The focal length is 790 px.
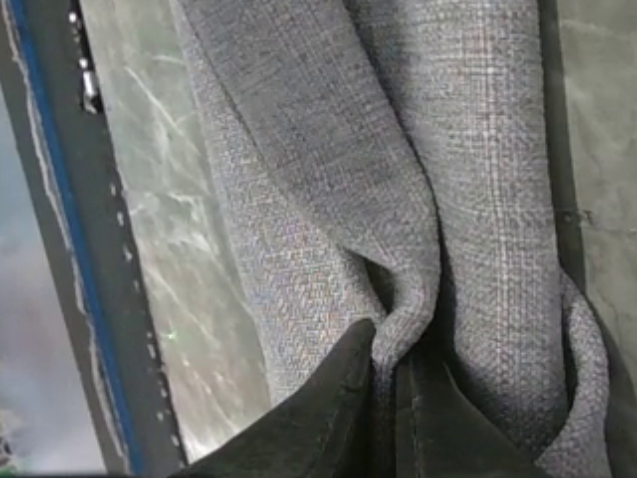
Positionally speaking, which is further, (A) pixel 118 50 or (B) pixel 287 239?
(A) pixel 118 50

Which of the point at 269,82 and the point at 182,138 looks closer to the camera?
the point at 269,82

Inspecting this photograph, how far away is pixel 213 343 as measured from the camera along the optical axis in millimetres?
255

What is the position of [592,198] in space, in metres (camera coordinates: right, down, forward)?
(0.040, -0.006, 0.110)

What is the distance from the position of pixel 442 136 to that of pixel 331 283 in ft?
0.137

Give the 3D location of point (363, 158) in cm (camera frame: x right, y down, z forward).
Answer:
(0.8, -1.4, 13.6)

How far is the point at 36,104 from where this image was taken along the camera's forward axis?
0.337m

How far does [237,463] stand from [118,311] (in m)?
0.259

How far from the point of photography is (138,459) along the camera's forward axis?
14.34 inches

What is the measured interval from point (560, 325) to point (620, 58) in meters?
0.041

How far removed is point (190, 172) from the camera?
23.5 centimetres

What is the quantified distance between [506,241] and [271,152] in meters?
0.048

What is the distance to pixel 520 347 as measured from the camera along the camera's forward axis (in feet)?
0.386

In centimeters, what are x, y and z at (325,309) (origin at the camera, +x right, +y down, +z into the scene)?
(0.2, 1.4, 15.5)

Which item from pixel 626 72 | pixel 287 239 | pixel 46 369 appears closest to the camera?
pixel 626 72

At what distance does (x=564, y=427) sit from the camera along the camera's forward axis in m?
0.118

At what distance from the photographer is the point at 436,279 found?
135 mm

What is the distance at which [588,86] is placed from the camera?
0.348 feet

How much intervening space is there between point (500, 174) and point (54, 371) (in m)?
0.397

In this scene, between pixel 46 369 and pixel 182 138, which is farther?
pixel 46 369

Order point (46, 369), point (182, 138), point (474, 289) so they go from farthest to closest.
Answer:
point (46, 369), point (182, 138), point (474, 289)

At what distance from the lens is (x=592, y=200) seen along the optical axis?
0.110 meters
